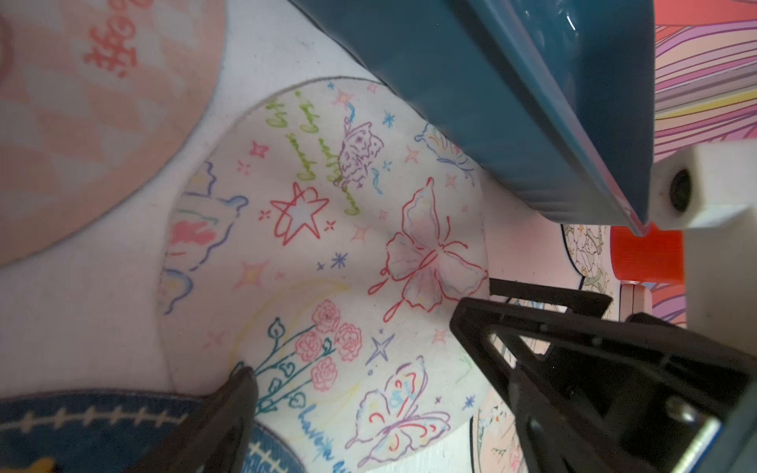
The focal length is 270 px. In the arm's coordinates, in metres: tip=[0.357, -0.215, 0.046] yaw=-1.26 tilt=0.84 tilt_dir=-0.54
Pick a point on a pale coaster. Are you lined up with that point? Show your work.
Pale coaster: at (327, 250)
Where the gripper would land if lowered vertically: (335, 354)
Offset right in the picture ≈ -0.005 m
Offset up in the picture ≈ 0.045 m
Picture right, in the arm's axes = (cos(yaw), sin(yaw)) = (cos(-1.26), sin(-1.26)) = (0.306, -0.952)
Picture up, in the arm's axes = (-sin(yaw), cos(yaw)) = (0.952, 0.306)
Move = offset right × picture right + offset up × picture up = -0.005 × (0.306, -0.952) + 0.045 × (0.952, 0.306) = (0.041, 0.019) m
Goal = tip + move = (0.357, -0.215) + (0.041, 0.019) = (0.398, -0.196) m
Distance to move = √(0.041² + 0.019²) = 0.045 m
Lined up (within 0.02 m)? 0.045 ≥ 0.02, so no
